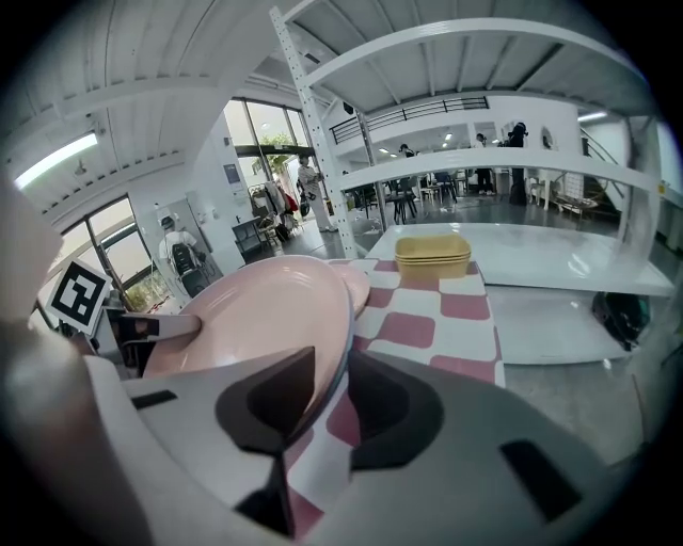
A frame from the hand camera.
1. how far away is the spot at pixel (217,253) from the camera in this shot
250.5 cm
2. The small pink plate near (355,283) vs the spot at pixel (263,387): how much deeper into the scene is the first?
28.7 cm
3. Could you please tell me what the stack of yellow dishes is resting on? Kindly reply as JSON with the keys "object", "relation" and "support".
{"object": "stack of yellow dishes", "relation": "on", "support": "checkered cloth"}
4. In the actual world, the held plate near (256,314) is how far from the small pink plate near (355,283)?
21.9 cm
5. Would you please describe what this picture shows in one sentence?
A gripper holds a pink plate above a pink and white checkered surface with a stack of yellow dishes, in a large room with white metal shelving and people in the background.
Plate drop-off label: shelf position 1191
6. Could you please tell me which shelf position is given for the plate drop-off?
Shelf position 1191
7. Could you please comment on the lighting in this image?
The scene is brightly lit, with daylight from the windows and ceiling lights, while the corners of the frame are black.
